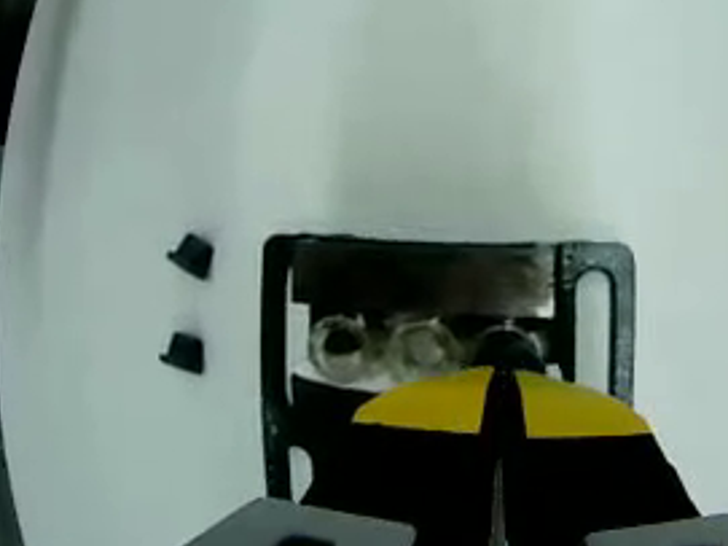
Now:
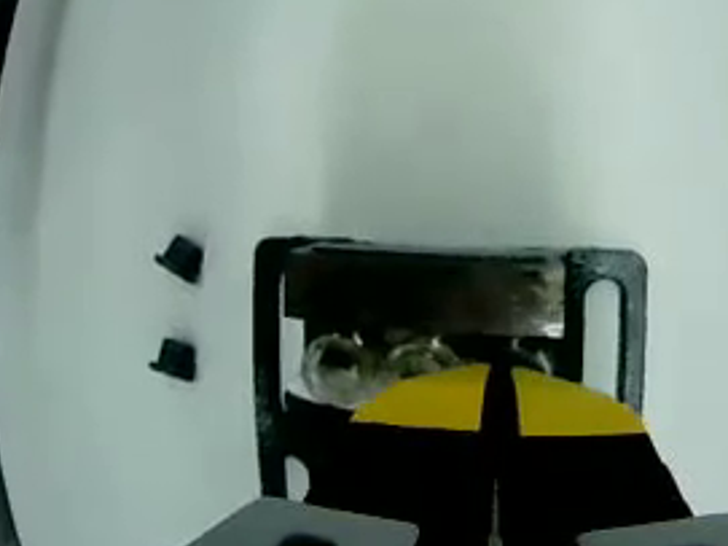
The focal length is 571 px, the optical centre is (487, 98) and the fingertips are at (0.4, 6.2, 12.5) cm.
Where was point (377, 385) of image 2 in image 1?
[380, 369]
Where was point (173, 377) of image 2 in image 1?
[182, 370]
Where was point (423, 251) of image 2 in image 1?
[421, 241]
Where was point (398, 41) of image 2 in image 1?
[396, 49]
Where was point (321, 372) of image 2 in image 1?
[326, 354]
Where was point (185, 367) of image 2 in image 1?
[193, 360]
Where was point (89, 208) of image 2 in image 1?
[102, 208]
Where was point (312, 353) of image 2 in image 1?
[318, 333]
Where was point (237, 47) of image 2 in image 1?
[243, 55]
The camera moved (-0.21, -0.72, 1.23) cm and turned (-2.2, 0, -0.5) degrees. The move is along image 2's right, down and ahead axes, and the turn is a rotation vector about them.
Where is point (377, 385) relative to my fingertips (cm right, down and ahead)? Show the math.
In image 1: (380, 369)
Lens distortion: too large to triangulate
Estimated depth ≈ 13.2 cm
Right of the camera ≈ -2.8 cm
Down from the camera ≈ 7.4 cm
From the fingertips = (right, down, depth) − fingertips = (-2.8, 7.4, 13.2) − (0.4, 6.2, 12.5) = (-3.2, 1.2, 0.7) cm
Between the fingers? maybe
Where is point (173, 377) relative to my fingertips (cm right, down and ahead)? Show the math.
In image 1: (182, 370)
Lens distortion: too large to triangulate
Estimated depth ≈ 17.3 cm
Right of the camera ≈ -11.9 cm
Down from the camera ≈ 10.5 cm
From the fingertips = (right, down, depth) − fingertips = (-11.9, 10.5, 17.3) − (0.4, 6.2, 12.5) = (-12.3, 4.3, 4.8) cm
Between the fingers? no
